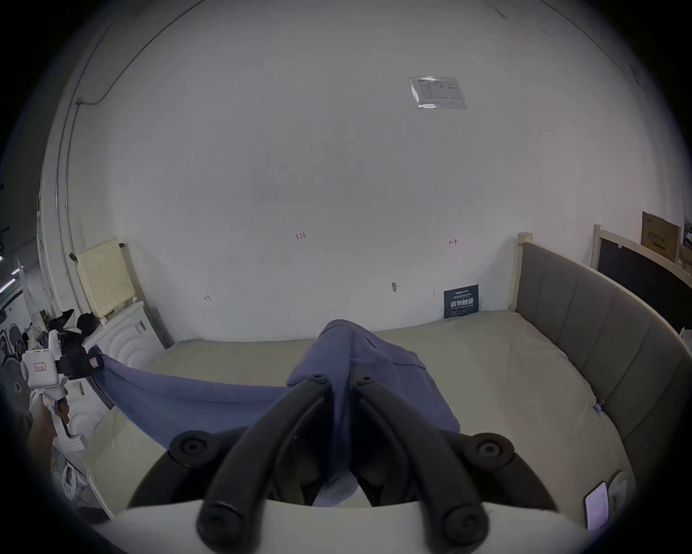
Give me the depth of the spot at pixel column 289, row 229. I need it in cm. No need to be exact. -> About 80cm from the camera.
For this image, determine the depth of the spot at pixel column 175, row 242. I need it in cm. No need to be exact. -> Its depth is about 86cm.
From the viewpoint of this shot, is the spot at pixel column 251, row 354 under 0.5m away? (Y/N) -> N
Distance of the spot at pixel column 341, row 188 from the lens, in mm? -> Looks like 726mm.
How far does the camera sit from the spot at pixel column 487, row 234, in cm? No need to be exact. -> 72cm.
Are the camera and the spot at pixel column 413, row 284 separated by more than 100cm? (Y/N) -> N
